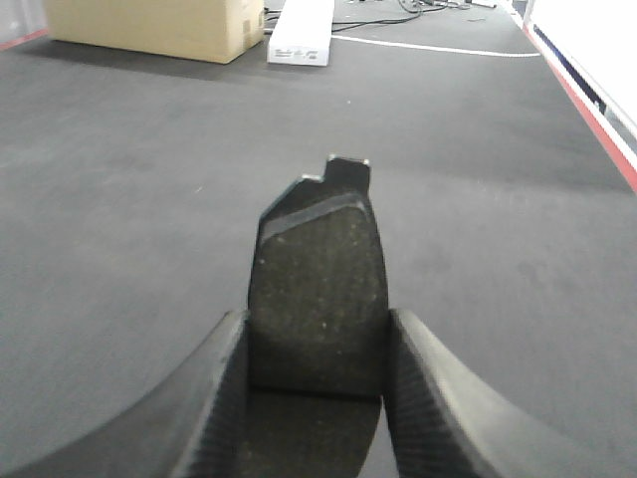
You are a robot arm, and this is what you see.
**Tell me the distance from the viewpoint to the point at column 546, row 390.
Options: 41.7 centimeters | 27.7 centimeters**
41.7 centimeters

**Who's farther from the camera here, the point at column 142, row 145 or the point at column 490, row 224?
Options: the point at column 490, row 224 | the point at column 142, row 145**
the point at column 142, row 145

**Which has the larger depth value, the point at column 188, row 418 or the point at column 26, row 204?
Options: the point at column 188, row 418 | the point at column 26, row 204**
the point at column 26, row 204

